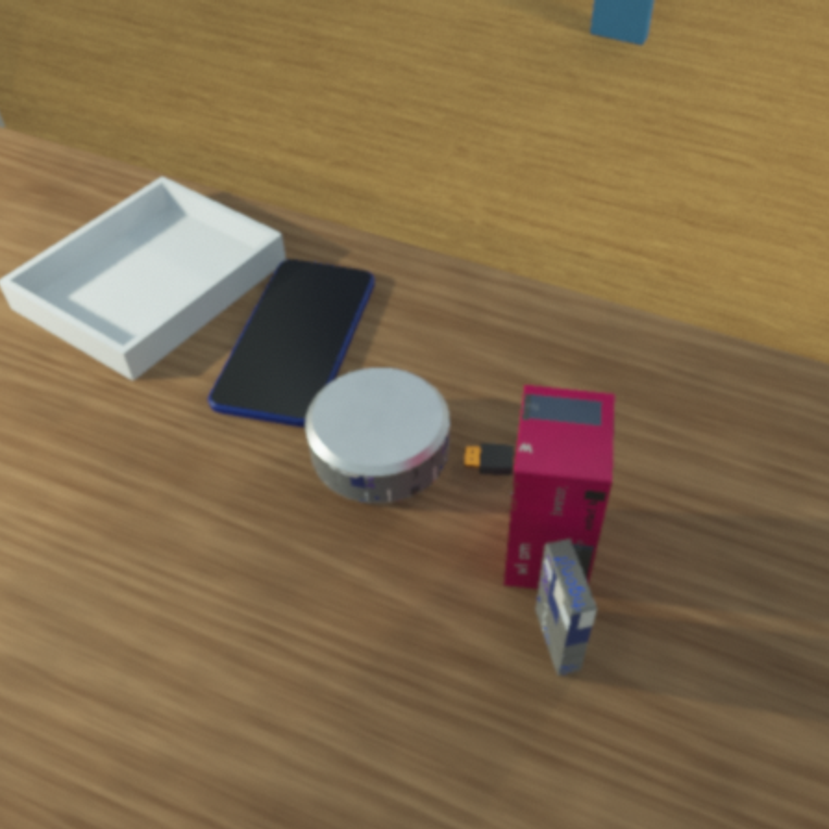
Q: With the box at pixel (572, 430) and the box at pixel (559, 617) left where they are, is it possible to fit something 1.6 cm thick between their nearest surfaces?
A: Nope
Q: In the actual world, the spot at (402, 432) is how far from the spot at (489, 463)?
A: 5.8 cm
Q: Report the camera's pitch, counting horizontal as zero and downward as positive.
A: 49°
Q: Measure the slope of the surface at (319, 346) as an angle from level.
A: 0°
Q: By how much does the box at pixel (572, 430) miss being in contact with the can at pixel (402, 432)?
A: 4.7 cm
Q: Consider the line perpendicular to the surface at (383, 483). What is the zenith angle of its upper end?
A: 89°
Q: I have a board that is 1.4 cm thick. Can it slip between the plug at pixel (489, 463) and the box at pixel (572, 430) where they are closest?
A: Yep
